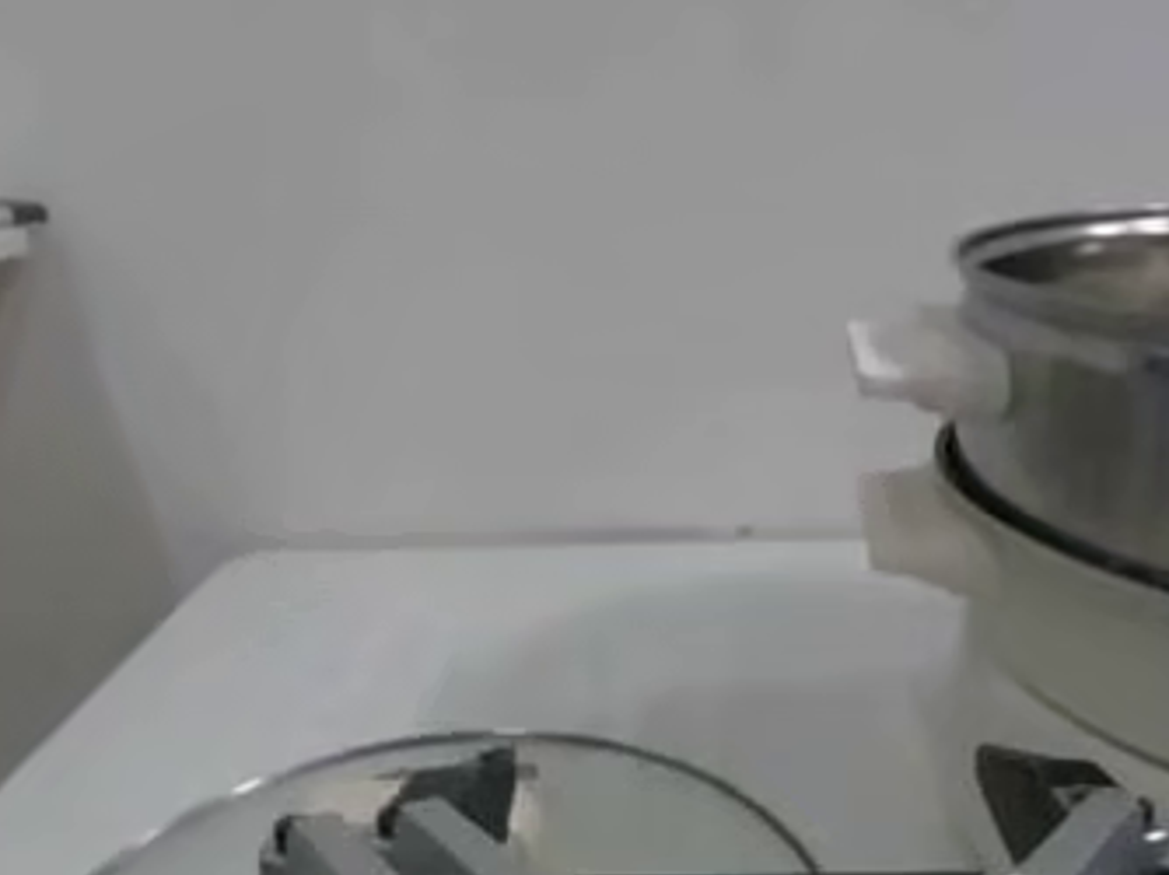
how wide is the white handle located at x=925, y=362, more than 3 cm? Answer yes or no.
Yes.
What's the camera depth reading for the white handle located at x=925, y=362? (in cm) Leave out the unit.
35.6
